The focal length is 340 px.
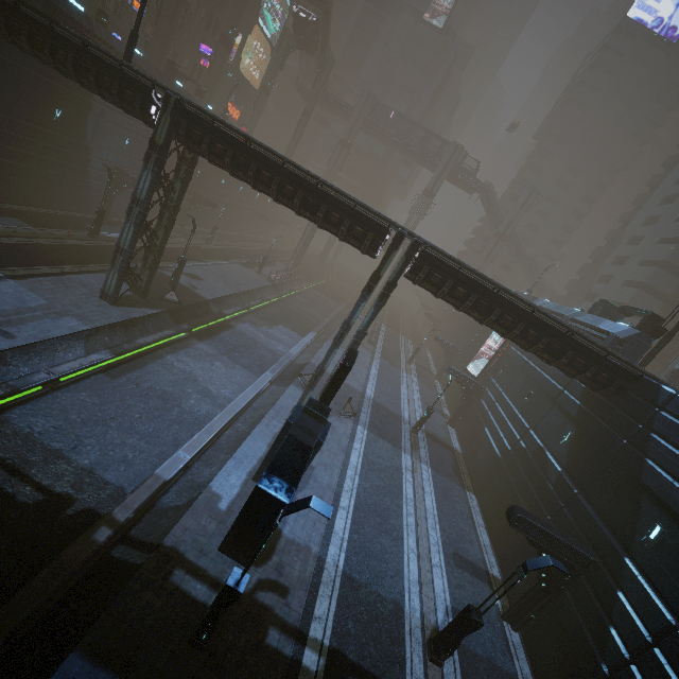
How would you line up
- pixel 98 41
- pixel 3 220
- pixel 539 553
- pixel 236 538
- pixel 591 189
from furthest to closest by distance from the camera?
1. pixel 591 189
2. pixel 98 41
3. pixel 3 220
4. pixel 539 553
5. pixel 236 538

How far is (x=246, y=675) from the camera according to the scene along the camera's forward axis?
8898 mm

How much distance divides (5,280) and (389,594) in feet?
77.0

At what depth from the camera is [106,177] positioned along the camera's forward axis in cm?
3088

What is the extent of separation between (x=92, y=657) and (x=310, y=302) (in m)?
43.1

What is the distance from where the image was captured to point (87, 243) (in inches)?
1023

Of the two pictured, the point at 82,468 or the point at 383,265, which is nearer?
the point at 82,468

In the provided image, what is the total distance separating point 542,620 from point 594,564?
341cm

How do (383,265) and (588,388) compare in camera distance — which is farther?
(588,388)

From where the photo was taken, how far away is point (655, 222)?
46219 millimetres

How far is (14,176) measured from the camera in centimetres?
2441

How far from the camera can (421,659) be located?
11656 millimetres

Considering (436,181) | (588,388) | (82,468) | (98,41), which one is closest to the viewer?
(82,468)

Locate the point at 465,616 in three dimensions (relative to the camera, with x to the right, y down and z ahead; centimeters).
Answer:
(417, 921, 1127)

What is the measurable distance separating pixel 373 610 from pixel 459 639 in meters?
2.93

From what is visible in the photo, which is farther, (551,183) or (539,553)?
(551,183)

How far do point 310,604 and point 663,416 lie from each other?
51.6 feet

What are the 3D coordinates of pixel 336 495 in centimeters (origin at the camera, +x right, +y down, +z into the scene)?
(-13, 752, 1631)

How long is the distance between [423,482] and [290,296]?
31.5m

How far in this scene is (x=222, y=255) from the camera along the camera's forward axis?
4259cm

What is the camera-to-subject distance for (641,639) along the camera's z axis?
10.8 m

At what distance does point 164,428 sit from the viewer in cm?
1597

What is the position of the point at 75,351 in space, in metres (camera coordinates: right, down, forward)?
(-13.01, 0.60, 16.75)
